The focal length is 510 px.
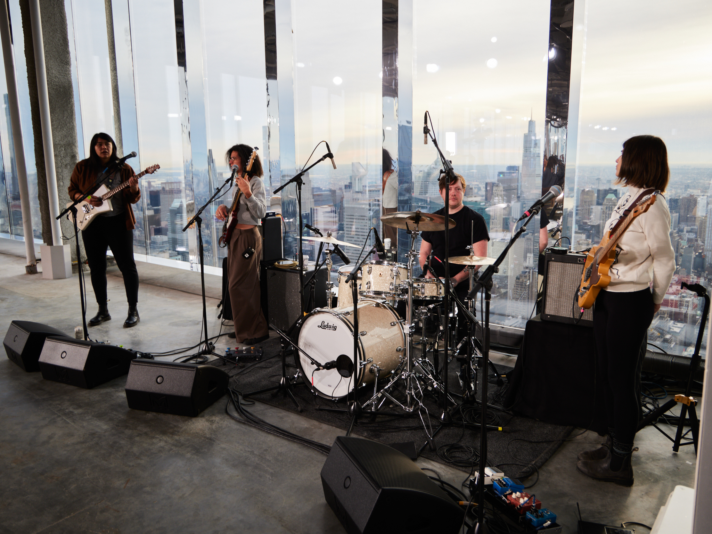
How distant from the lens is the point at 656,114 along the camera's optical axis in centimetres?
364

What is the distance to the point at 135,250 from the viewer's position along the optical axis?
7.94 meters

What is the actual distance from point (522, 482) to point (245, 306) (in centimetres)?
289

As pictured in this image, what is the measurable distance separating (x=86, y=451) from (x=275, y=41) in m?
4.34

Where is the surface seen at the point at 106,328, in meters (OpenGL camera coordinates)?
(-2.53, -0.62, -5.08)

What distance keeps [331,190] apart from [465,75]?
180 centimetres

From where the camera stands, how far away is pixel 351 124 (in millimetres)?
5078

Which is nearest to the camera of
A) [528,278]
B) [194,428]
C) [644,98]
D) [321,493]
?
[321,493]

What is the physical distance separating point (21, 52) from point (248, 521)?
9779 millimetres

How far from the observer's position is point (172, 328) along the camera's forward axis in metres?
5.09

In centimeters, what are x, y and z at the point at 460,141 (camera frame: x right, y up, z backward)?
(92, 111, -449)

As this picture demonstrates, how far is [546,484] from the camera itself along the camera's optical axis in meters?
2.53

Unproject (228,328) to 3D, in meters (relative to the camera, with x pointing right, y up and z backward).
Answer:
(-1.31, -0.63, -5.17)

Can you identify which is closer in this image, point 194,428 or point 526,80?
point 194,428

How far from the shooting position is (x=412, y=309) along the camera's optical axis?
10.9 feet

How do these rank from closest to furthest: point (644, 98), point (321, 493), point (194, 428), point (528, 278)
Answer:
1. point (321, 493)
2. point (194, 428)
3. point (644, 98)
4. point (528, 278)

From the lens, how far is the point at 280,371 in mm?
4004

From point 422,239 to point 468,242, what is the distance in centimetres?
36

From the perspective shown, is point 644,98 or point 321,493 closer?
point 321,493

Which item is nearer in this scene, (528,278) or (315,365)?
(315,365)

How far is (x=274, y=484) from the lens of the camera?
8.31 ft

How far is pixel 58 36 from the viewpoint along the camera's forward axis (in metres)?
7.31

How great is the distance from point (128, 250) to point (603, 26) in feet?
14.9
